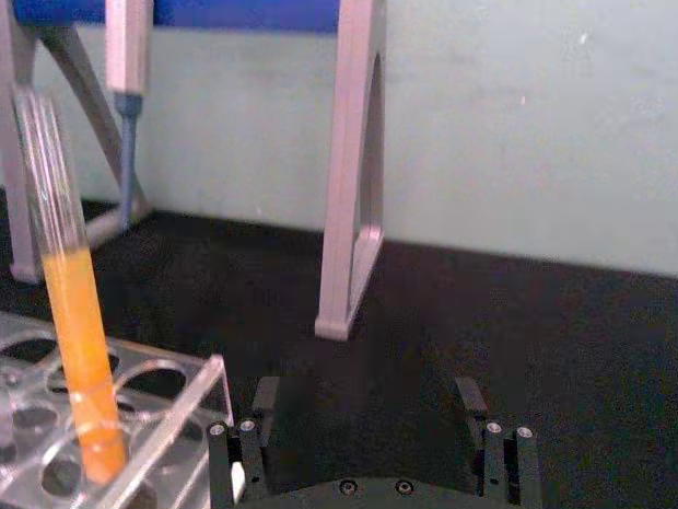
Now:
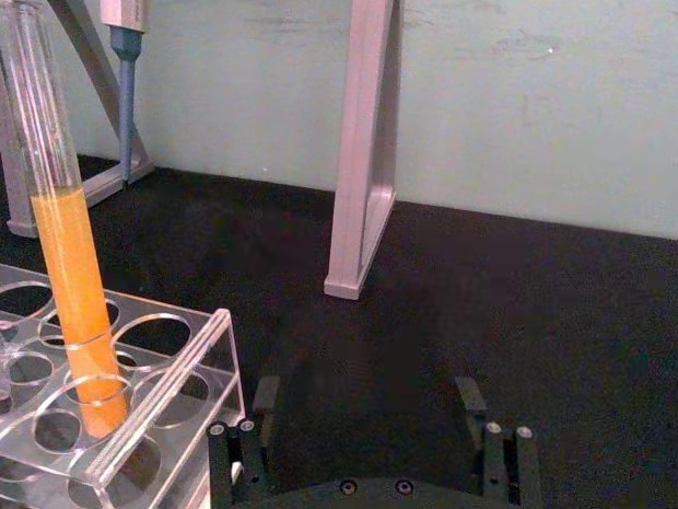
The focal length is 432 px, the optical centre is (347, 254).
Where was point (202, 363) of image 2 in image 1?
[198, 408]
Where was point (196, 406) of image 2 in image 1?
[192, 449]
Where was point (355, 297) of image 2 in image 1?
[345, 336]
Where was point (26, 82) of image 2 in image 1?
[42, 158]
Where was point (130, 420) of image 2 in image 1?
[130, 466]
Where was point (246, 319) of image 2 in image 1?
[240, 360]
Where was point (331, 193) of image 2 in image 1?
[321, 234]
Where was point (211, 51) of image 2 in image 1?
[207, 103]
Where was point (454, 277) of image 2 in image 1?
[440, 314]
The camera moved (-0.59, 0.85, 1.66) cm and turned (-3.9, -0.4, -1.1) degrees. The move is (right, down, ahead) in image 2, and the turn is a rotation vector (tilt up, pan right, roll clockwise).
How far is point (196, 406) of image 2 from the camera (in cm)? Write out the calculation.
In image 1: (192, 449)
Lens distortion: small
Corrected for the turn = (192, 449) rotated by (3.9, 0.4, 1.1) degrees = (196, 411)
Shift in y = 411 - 406 = 5 px, too small to triangulate
Depth by eye ≈ 20.2 cm
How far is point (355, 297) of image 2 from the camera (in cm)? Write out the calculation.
In image 1: (345, 336)
Lens distortion: small
Corrected for the turn = (345, 336) rotated by (3.9, 0.4, 1.1) degrees = (347, 306)
Shift in y = 306 - 297 = 9 px, too small to triangulate
Depth by eye ≈ 30.9 cm
